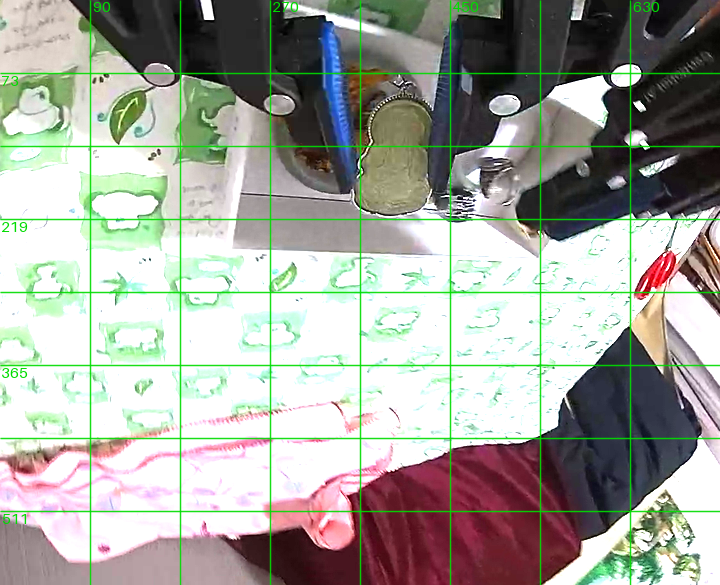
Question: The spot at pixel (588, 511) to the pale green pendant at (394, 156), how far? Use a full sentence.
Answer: The distance separating the spot at pixel (588, 511) and the pale green pendant at (394, 156) is roughly 93.5 cm.

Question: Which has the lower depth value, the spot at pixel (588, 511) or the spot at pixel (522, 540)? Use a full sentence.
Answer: Checking the spot at pixel (588, 511) against the spot at pixel (522, 540), the one with less depth is the spot at pixel (522, 540).

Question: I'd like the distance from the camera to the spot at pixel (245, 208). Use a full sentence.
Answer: Along the camera's viewing axis, the spot at pixel (245, 208) is 16.8 cm out.

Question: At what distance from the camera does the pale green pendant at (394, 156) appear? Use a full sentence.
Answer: In camera coordinates, the pale green pendant at (394, 156) has a depth of 12.8 cm.

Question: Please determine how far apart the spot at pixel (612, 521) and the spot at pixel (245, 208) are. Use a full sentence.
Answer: The segment joining the spot at pixel (612, 521) and the spot at pixel (245, 208) has a length of 99.6 cm.

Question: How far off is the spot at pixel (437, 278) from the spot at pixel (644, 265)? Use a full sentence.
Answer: The direct distance between the spot at pixel (644, 265) and the spot at pixel (437, 278) works out to 32.1 cm.

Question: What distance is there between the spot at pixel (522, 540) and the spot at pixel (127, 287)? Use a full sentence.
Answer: The spot at pixel (522, 540) and the spot at pixel (127, 287) are 64.1 cm apart.

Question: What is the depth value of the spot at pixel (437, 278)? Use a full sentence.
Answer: The depth of the spot at pixel (437, 278) is 27.9 cm.

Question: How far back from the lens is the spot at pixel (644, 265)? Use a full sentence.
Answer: The spot at pixel (644, 265) appears at a camera distance of 40.1 cm.

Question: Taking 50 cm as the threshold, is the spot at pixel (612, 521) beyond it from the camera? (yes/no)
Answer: Yes.

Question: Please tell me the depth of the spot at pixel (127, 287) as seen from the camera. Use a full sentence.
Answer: The estimated depth of the spot at pixel (127, 287) from the camera is 19.2 cm.

